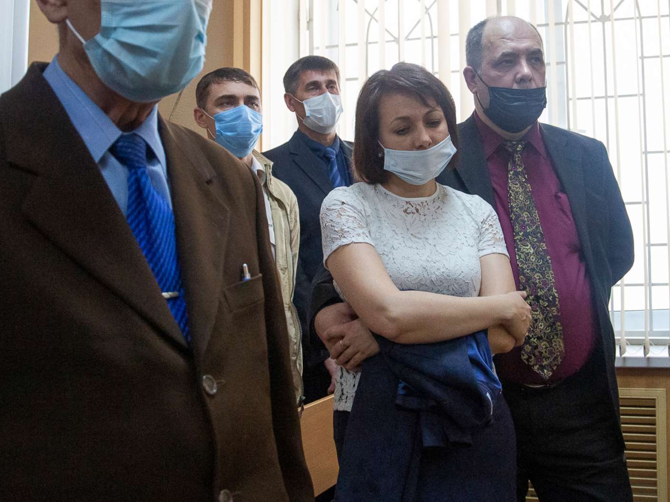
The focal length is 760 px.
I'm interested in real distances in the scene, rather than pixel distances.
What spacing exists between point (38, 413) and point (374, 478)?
2.33ft

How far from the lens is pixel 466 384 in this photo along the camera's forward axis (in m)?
1.32

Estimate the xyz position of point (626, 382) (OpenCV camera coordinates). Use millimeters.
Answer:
(1066, 481, 2745)

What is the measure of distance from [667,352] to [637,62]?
109 cm

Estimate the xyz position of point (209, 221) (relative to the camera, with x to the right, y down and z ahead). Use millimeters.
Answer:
(-151, -37, 938)

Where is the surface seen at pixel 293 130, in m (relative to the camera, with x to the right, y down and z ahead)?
(-0.18, -0.54, 3.38)

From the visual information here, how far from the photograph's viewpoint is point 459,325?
135 cm

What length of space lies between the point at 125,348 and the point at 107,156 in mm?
230

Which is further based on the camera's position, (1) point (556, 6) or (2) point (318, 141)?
(1) point (556, 6)

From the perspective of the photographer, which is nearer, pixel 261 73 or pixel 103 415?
pixel 103 415

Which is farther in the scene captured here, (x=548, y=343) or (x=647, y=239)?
(x=647, y=239)

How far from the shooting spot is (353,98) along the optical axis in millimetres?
3180

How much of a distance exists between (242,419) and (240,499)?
0.08 meters

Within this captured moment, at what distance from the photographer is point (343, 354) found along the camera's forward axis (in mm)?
1423

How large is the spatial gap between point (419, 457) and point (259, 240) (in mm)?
538

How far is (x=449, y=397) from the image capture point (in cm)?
132

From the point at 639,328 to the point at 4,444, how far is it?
8.33 feet

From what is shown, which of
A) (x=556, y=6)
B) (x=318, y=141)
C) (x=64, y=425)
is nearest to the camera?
(x=64, y=425)

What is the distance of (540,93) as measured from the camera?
177 centimetres

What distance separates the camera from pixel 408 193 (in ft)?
5.08

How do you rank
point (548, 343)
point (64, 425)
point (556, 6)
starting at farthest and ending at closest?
point (556, 6)
point (548, 343)
point (64, 425)

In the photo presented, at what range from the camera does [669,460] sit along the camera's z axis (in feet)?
8.82

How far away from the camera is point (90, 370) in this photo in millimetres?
757
